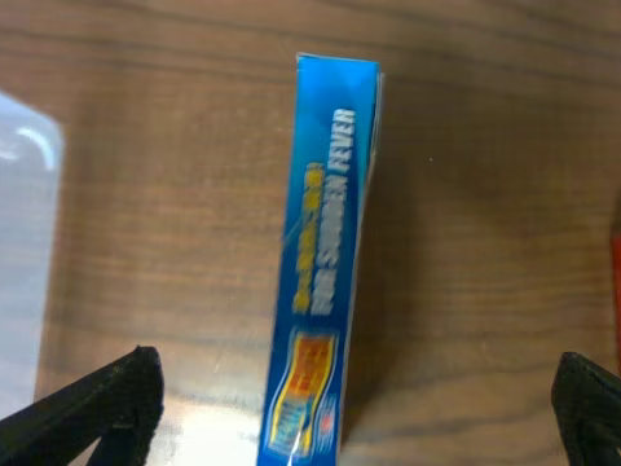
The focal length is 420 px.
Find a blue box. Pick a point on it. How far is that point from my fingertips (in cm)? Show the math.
Where the fingertips would meet: pixel (356, 385), depth ≈ 9.5 cm
Blue box: pixel (339, 82), depth ≈ 12.5 cm
Forward = object depth − fingertip depth = 12.5 − 9.5 = 3.0 cm
Right of the fingertips ≈ -0.5 cm
Down from the fingertips ≈ -7.9 cm
Total distance = √(forward² + right² + down²) = √(3.0² + (-0.5)² + (-7.9)²) = 8.5 cm
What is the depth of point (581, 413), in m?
0.086
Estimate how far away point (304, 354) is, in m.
0.118
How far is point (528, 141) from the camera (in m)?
0.226
